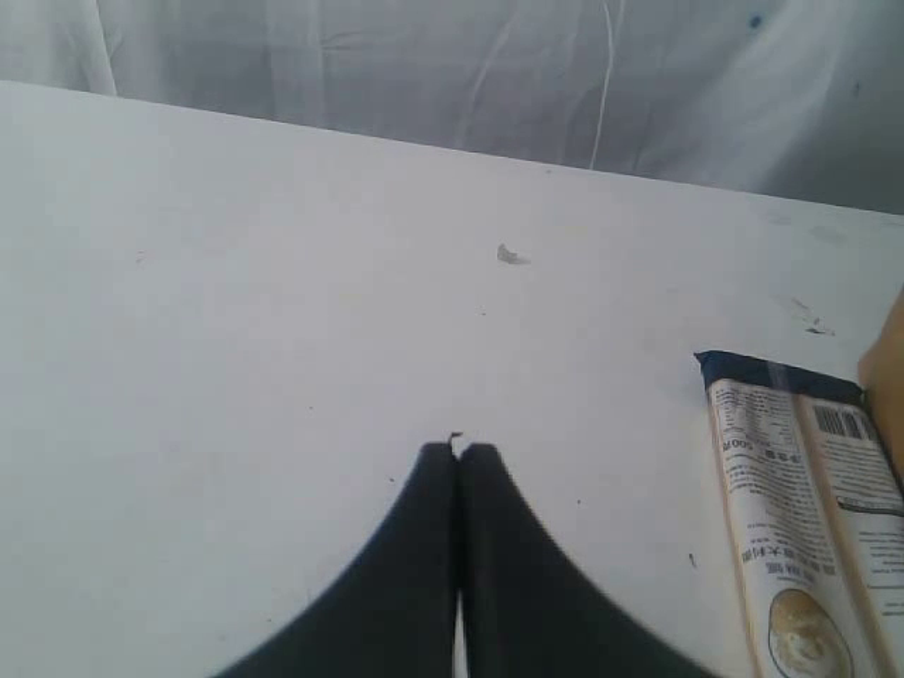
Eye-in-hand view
Query: The distance from the gripper fingertips to the pasta packet near <805, 523> is what? Report lengths in millimetres. Reply in plain English.
Result: Something like 265 millimetres.
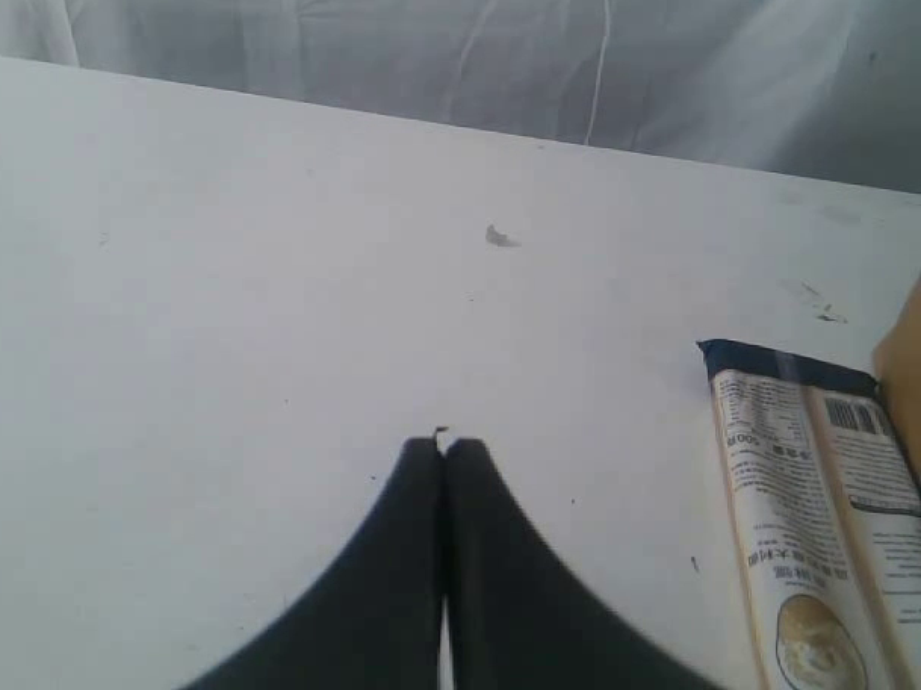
Query: The distance from the gripper fingertips to the pasta packet is what? Report lengths in millimetres. Reply in plain English.
Result: Something like 251 millimetres.
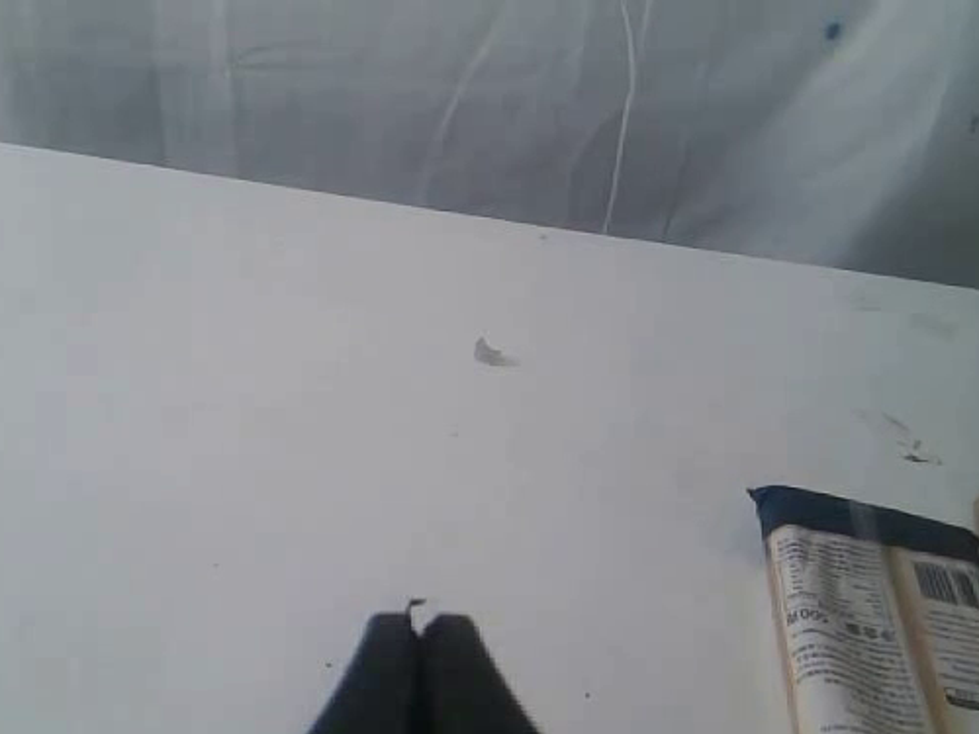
Query: The distance from the gripper fingertips to the pasta packet is what? Report lengths in millimetres. Reply in plain English.
Result: Something like 252 millimetres.
